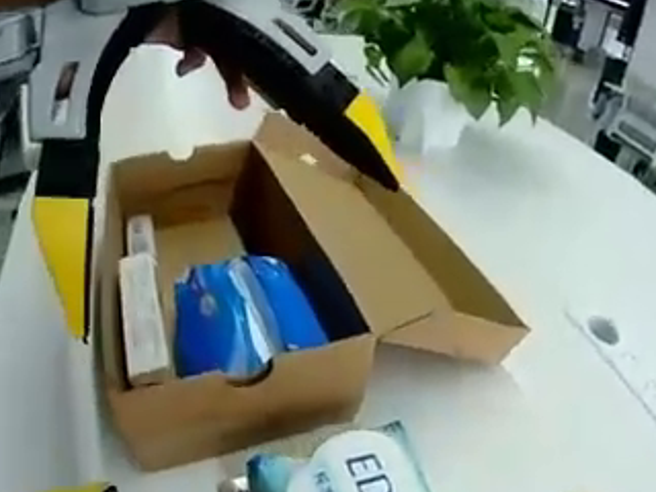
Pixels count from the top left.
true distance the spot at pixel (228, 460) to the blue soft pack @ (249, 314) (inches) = 3.9
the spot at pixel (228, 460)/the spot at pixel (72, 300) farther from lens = spot at pixel (228, 460)
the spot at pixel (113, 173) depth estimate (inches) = 15.5
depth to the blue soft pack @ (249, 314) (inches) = 11.1
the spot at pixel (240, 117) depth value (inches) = 30.0
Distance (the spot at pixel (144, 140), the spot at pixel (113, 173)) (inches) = 11.7
